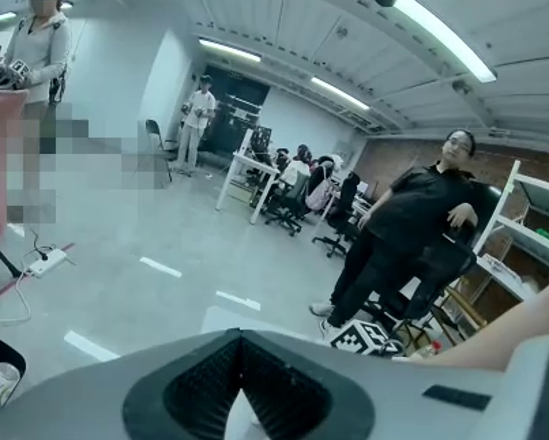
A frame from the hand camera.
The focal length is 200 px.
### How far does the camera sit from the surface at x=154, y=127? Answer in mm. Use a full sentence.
Measured from the camera, the surface at x=154, y=127 is 2347 millimeters away.

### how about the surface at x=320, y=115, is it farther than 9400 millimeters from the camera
no

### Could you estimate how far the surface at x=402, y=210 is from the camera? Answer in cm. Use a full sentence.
The surface at x=402, y=210 has a depth from the camera of 121.1 centimeters.

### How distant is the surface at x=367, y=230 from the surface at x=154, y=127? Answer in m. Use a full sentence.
As the crow flies, the surface at x=154, y=127 to the surface at x=367, y=230 is 2.749 meters.

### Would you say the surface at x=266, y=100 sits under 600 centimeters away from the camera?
yes

